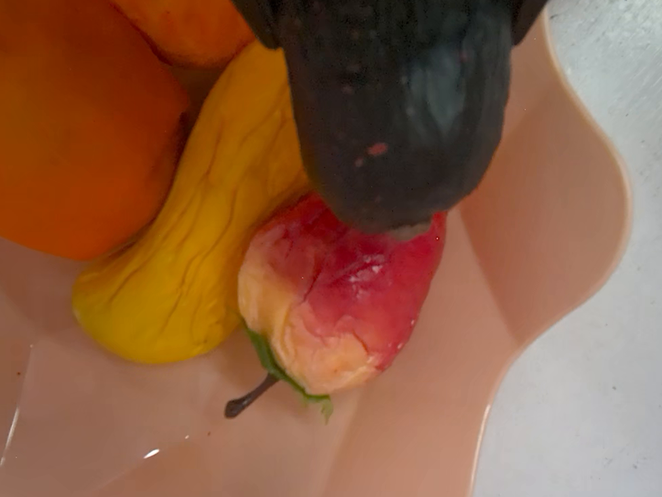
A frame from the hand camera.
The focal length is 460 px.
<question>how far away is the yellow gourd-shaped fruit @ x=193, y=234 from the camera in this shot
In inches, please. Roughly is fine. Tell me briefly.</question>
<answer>Looks like 6 inches.</answer>
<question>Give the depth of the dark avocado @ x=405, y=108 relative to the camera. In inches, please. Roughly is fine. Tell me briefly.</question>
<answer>Roughly 3 inches from the viewpoint.</answer>
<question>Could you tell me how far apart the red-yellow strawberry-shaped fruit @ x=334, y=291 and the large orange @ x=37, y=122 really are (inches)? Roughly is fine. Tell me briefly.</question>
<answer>approx 3 inches</answer>
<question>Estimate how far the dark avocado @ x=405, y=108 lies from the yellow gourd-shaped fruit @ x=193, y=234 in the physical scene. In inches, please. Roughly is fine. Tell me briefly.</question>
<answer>Close to 4 inches.</answer>
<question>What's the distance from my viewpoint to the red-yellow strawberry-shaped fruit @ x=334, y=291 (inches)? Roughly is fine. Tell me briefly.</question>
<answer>The camera is 5 inches from the red-yellow strawberry-shaped fruit @ x=334, y=291.</answer>
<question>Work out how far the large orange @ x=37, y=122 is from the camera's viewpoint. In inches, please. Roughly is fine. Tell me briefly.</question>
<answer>Estimated at 5 inches.</answer>
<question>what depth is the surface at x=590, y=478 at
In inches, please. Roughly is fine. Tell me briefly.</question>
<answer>7 inches.</answer>
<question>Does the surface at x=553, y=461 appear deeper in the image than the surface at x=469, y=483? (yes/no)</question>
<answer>Yes.</answer>
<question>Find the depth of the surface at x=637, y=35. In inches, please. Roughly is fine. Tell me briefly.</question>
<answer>The surface at x=637, y=35 sits about 6 inches away.</answer>
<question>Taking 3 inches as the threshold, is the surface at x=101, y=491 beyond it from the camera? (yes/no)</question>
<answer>Yes.</answer>
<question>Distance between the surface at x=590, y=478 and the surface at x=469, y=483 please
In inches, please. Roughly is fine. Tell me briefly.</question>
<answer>Somewhere around 4 inches.</answer>
